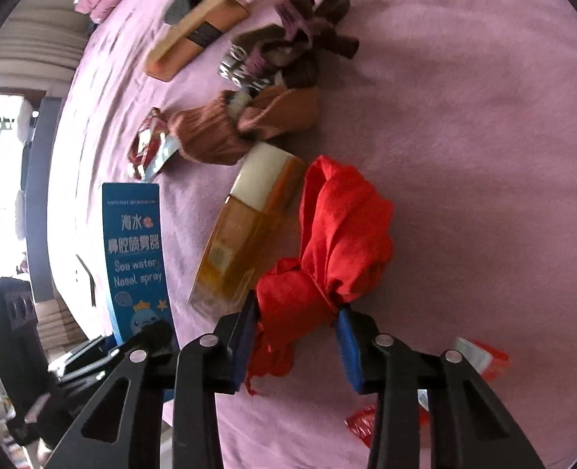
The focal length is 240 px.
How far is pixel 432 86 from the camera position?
9.9 centimetres

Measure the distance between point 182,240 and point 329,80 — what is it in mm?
169

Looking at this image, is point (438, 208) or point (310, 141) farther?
point (310, 141)

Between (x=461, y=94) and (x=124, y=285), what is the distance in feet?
0.781

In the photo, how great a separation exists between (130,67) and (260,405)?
1.655 ft

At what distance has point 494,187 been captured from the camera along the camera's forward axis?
0.089m

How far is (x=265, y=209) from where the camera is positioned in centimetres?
12.9

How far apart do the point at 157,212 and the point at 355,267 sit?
0.138 metres

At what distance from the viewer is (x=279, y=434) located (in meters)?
0.161

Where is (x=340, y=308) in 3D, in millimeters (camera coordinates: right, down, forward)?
(24, 34, 104)

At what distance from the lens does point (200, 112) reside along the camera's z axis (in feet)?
0.401

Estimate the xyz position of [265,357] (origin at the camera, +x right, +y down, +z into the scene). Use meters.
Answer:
(-0.014, 0.074, 0.130)

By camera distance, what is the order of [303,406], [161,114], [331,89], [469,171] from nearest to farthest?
[469,171] → [331,89] → [303,406] → [161,114]

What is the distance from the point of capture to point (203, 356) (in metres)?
0.068

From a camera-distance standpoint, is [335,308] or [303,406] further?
[303,406]

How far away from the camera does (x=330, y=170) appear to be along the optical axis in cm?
10.4

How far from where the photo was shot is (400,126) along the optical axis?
111 millimetres

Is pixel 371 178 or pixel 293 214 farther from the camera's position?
pixel 293 214

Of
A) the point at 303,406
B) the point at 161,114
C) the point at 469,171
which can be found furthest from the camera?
the point at 161,114

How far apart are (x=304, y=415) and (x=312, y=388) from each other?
33 mm

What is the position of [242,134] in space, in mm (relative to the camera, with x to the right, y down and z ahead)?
(-25, -53, 119)

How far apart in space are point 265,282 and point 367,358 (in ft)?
0.194

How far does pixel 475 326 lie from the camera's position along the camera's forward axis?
0.095 m
